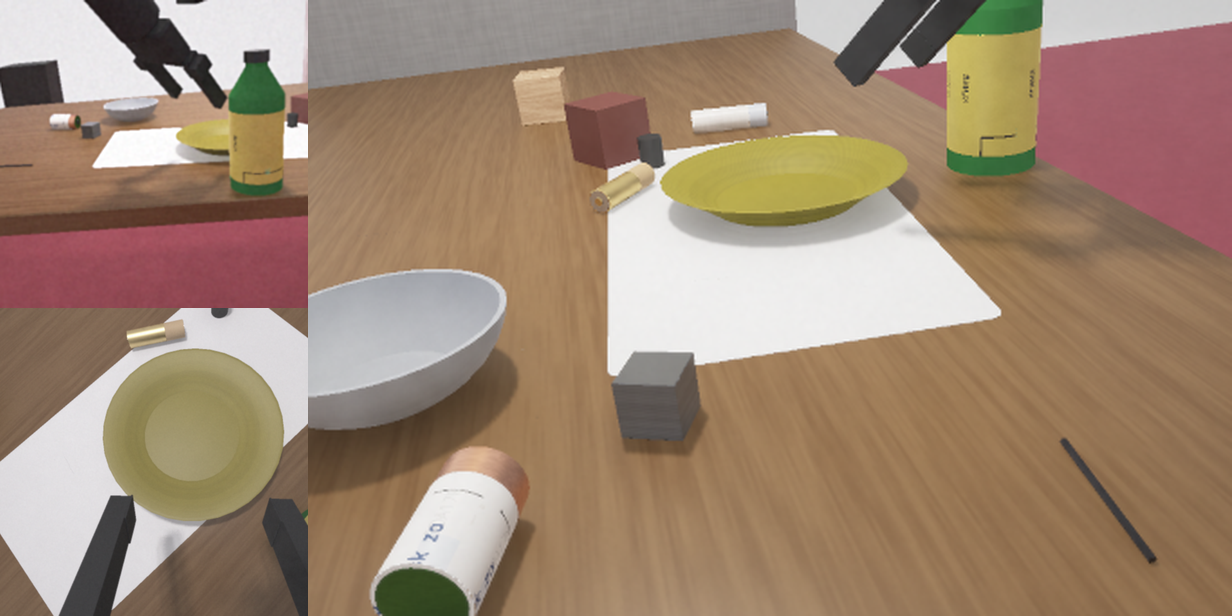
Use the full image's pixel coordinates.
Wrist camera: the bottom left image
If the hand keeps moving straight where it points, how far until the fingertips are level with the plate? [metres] About 0.120 metres
